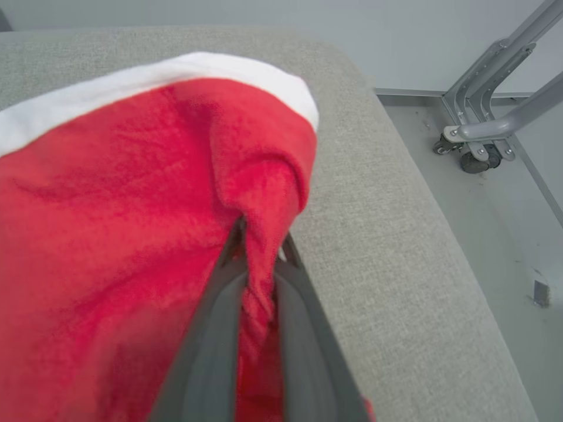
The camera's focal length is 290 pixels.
Need depth of the point at (470, 386) from the camera. [cm]
=> 15.9
Find the depth of the point at (441, 236). [cm]
=> 20.0
From the camera's point of view, is the point at (481, 347) or the point at (173, 33) farther away?
=> point at (173, 33)
Distance of the point at (399, 344) from the lens? [cm]
=> 15.5
What's the camera's distance to the point at (378, 20)? [cm]
=> 52.4
Distance of the point at (325, 146) from camera < 10 cm? Write 1 for yes and 0 for no.
=> 0
